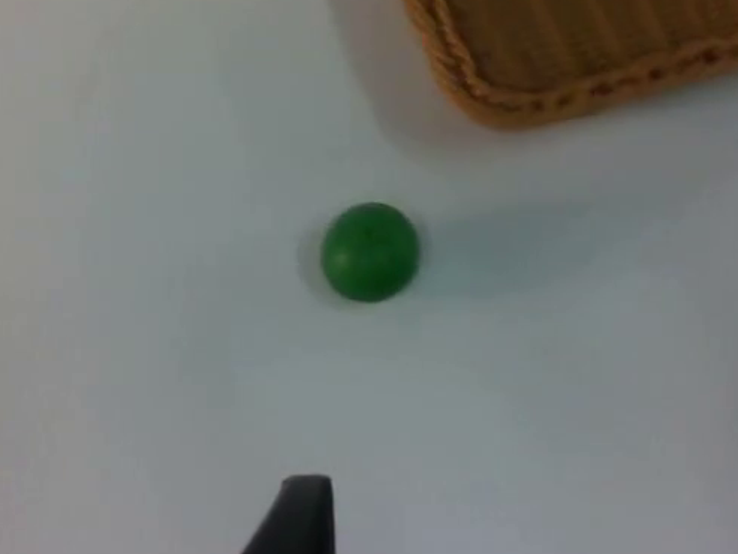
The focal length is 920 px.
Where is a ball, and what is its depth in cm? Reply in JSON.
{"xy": [371, 250], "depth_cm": 38.0}
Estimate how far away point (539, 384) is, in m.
0.402
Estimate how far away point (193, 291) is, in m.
0.406
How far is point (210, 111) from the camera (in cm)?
43.9
